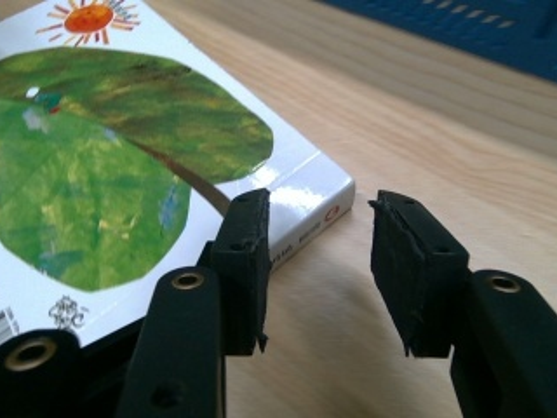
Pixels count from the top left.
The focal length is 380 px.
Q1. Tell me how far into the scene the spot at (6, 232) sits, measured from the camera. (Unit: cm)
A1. 11.0

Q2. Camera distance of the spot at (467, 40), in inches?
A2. 6.2

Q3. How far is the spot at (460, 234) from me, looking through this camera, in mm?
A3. 124

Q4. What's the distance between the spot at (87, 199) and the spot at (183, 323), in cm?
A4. 7.3

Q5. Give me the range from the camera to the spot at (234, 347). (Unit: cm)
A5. 7.4

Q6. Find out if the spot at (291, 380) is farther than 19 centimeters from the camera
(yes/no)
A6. No

